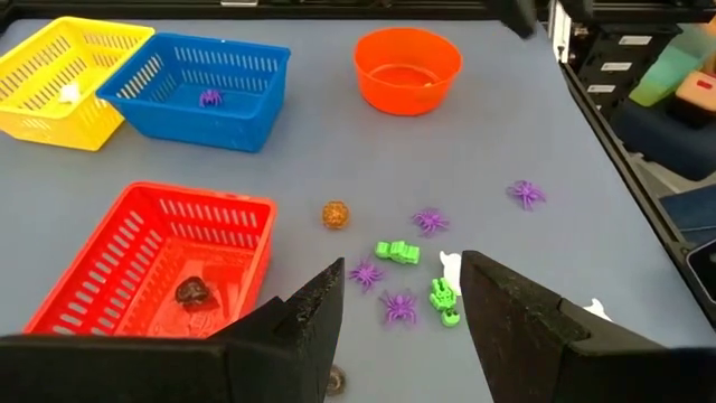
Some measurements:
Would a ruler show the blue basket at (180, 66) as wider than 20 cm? No.
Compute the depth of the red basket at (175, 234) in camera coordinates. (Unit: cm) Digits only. 29.3
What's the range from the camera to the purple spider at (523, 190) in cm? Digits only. 33.8
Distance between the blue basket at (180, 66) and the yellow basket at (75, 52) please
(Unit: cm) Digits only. 12.8
